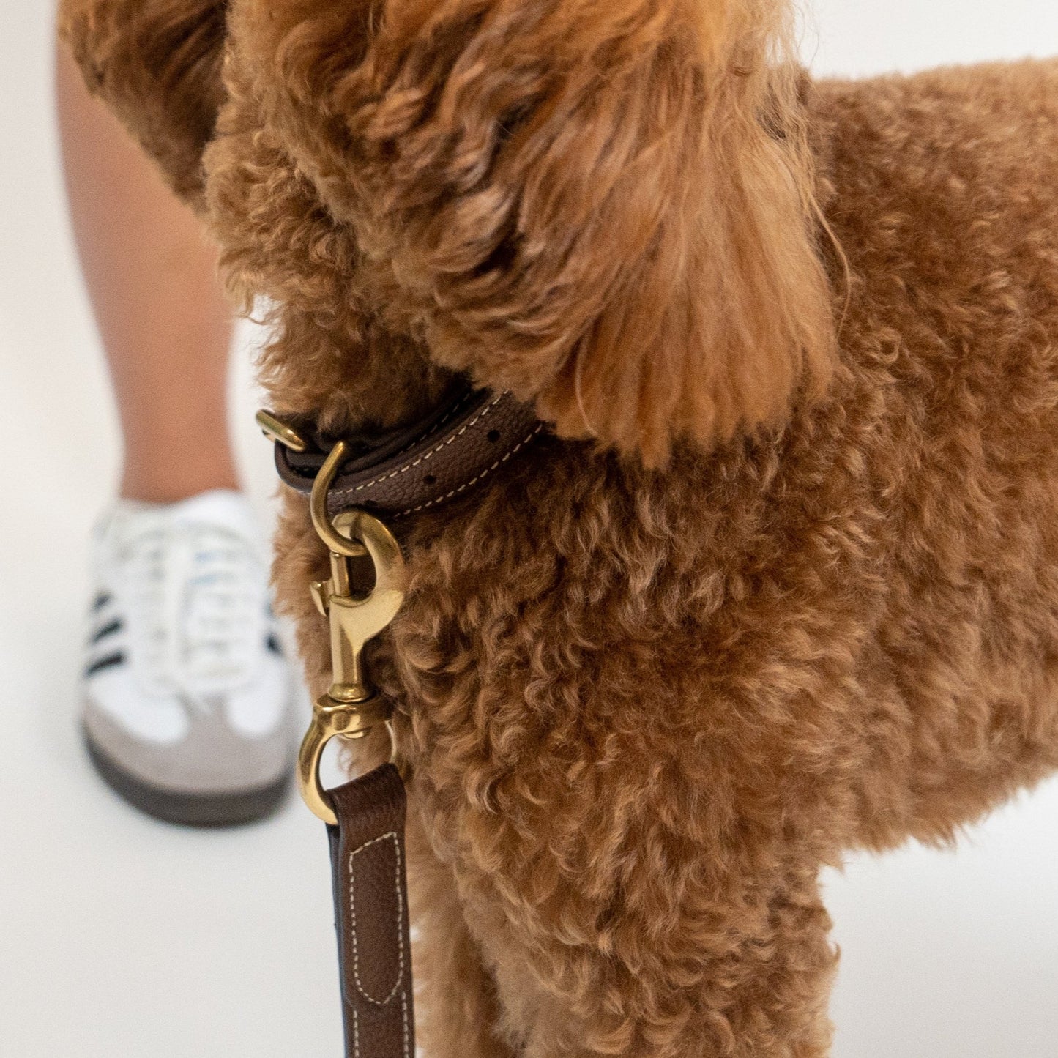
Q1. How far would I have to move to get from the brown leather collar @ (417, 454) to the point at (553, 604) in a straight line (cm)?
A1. Around 6.2 cm, point to point.

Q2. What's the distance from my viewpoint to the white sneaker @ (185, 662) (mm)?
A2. About 934 mm from the camera.

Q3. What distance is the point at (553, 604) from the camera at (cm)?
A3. 59.1 cm.

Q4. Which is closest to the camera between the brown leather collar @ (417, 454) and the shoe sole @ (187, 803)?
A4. It's the brown leather collar.

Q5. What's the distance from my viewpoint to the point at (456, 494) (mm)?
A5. About 595 mm.

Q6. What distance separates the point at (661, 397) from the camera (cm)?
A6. It's about 53.5 cm away.

